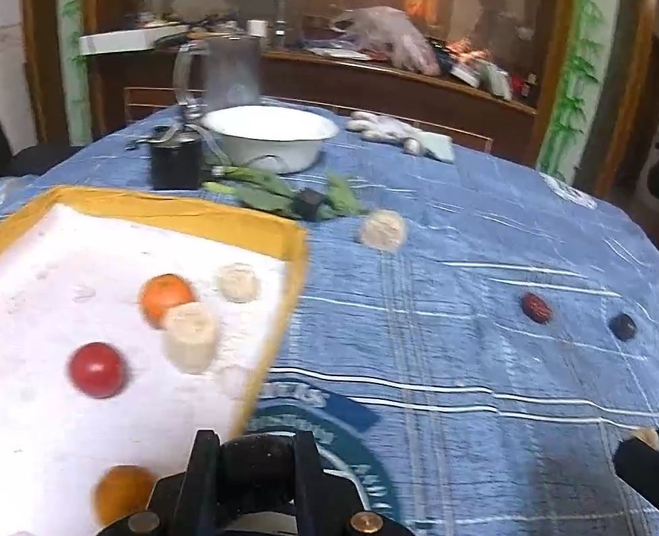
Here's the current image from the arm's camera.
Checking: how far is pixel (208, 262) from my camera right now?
0.300 meters
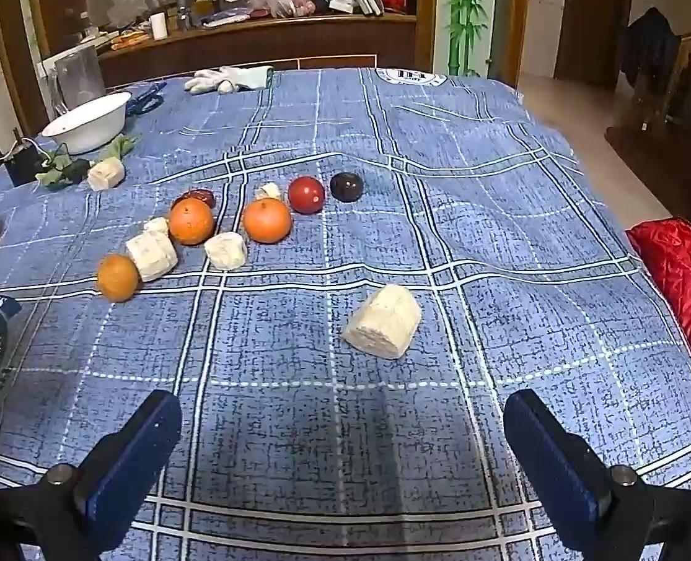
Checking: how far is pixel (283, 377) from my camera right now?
0.195 meters
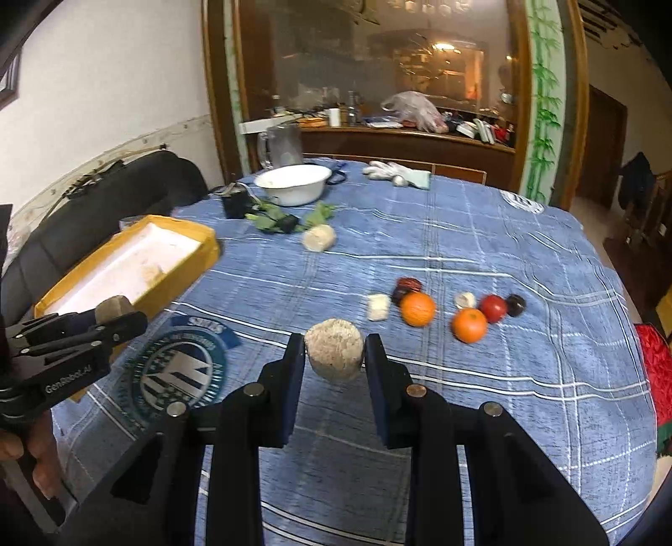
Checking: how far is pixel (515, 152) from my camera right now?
0.670 meters
